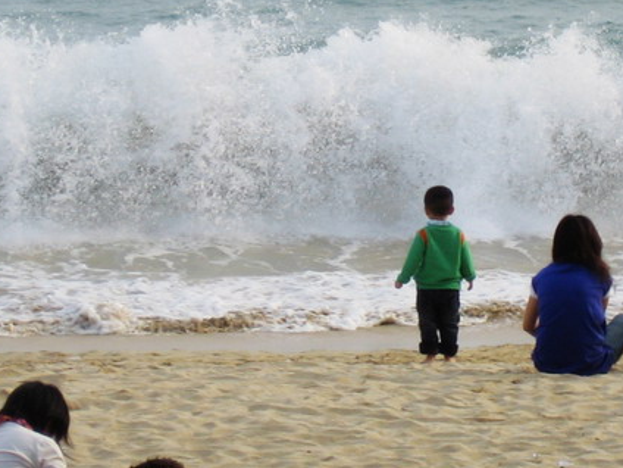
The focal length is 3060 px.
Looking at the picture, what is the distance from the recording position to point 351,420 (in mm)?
14791

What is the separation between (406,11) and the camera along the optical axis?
45.6 meters

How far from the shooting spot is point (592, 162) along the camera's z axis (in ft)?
97.8

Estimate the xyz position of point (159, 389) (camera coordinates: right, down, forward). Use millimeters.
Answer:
(-802, 818, 16238)

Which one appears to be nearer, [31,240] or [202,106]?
[31,240]

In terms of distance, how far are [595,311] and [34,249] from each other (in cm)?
1071

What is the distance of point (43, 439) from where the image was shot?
32.7 ft

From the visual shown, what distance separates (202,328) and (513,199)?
7.93m

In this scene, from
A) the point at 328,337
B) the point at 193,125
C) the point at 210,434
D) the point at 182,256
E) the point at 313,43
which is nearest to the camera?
the point at 210,434

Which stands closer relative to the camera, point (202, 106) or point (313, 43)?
point (202, 106)

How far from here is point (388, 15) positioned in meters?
45.1

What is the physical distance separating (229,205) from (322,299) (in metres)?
5.71

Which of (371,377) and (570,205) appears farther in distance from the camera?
(570,205)

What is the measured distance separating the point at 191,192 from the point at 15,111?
319cm

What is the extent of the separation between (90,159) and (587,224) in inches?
561

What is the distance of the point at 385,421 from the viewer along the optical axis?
1472 centimetres

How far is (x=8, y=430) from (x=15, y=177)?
19.0 metres

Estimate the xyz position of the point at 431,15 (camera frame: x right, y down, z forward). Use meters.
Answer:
(1.76, -3.21, 44.97)

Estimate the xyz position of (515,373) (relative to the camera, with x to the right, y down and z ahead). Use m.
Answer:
(1.10, 0.75, 16.57)

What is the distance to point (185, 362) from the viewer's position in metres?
18.6

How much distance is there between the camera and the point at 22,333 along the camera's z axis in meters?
21.3

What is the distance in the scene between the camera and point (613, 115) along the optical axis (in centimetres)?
3108

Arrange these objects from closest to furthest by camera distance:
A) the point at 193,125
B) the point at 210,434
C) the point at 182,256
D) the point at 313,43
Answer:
the point at 210,434 → the point at 182,256 → the point at 193,125 → the point at 313,43
